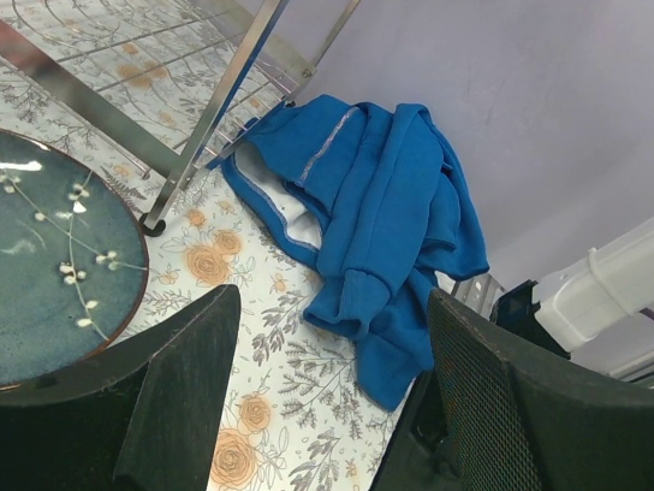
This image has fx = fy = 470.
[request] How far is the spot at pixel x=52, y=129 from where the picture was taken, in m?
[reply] Approximately 0.425m
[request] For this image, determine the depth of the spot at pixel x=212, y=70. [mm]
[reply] Approximately 658mm
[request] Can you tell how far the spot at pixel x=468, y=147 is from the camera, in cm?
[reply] Approximately 69.9cm
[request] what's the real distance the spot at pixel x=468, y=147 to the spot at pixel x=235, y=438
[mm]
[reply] Approximately 533mm
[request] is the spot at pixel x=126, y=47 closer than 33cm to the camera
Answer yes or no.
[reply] No
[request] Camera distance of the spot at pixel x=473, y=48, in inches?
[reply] Approximately 25.1in
